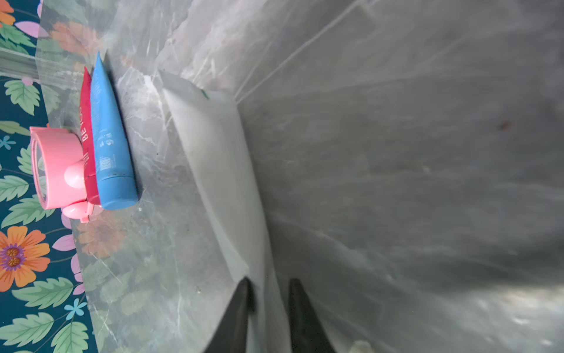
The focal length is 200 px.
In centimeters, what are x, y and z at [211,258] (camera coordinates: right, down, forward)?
(-4.6, 5.6, 14.5)

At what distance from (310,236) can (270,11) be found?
0.108 m

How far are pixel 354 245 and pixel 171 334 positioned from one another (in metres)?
0.205

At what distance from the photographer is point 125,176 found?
0.619 feet

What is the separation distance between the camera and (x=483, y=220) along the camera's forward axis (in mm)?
64

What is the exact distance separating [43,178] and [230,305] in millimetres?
378

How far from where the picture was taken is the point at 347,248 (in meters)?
0.089

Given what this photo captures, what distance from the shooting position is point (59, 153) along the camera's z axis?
0.871ft

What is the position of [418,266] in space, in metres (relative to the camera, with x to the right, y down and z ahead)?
(0.055, 0.032, 0.075)

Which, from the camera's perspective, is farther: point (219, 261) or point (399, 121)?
point (219, 261)

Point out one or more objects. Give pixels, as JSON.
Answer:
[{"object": "toothpaste tube", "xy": [213, 168]}]

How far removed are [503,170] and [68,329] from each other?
0.648m

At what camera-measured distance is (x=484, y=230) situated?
6.4cm

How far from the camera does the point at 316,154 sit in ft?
0.305

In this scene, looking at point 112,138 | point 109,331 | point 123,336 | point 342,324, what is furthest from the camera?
point 109,331

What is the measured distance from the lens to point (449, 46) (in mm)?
65

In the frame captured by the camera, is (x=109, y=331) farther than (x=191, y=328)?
Yes

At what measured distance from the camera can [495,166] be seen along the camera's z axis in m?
0.062
